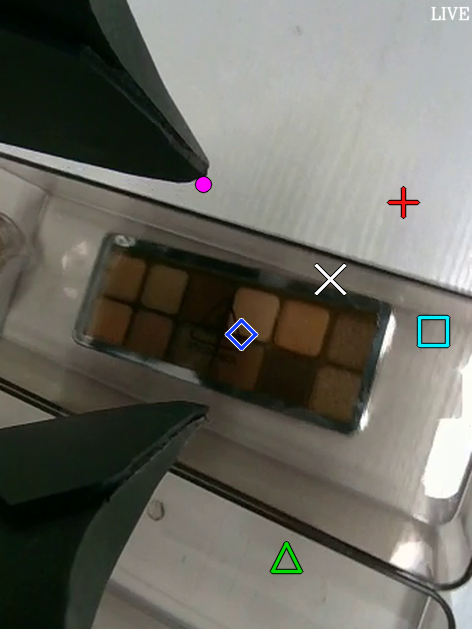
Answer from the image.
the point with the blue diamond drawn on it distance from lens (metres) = 0.221
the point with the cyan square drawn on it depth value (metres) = 0.203
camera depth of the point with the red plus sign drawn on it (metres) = 0.212
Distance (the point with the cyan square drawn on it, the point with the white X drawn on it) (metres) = 0.044
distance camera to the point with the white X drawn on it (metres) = 0.217
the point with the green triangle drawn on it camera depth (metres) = 0.212
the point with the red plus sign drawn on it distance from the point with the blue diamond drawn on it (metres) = 0.083
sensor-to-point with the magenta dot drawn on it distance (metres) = 0.242
